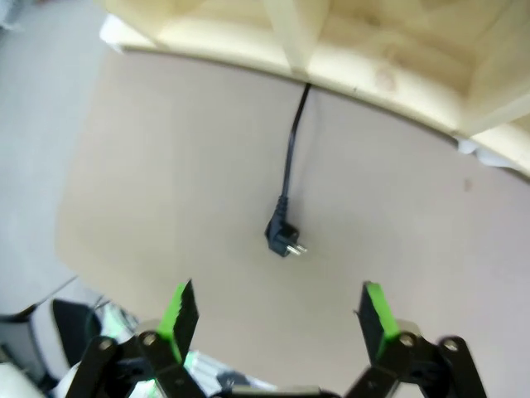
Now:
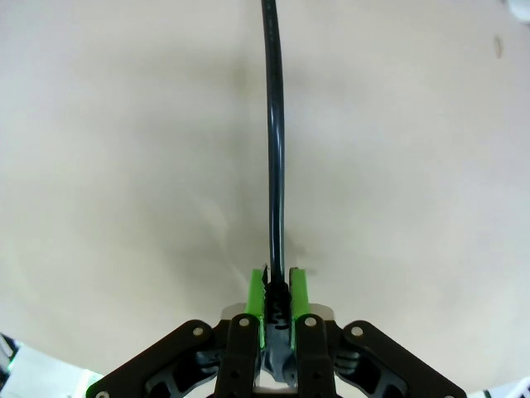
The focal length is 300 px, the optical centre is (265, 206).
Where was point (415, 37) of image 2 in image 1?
[414, 188]
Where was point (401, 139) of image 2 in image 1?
[400, 239]
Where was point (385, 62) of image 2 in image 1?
[396, 201]
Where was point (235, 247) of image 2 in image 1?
[313, 280]
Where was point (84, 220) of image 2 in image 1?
[238, 253]
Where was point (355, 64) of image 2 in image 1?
[382, 202]
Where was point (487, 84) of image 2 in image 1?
[455, 212]
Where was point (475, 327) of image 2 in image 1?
hidden
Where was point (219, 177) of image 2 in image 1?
[313, 245]
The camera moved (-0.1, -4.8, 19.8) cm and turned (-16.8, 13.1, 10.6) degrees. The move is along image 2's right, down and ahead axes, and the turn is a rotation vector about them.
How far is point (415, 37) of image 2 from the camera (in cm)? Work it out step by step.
Same point in image 1: (414, 188)
Lens distortion: too large to triangulate
Depth by eye ≈ 14.0 cm
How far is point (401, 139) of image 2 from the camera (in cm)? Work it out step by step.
Same point in image 1: (400, 239)
Lens distortion: too large to triangulate
Depth by eye ≈ 16.2 cm
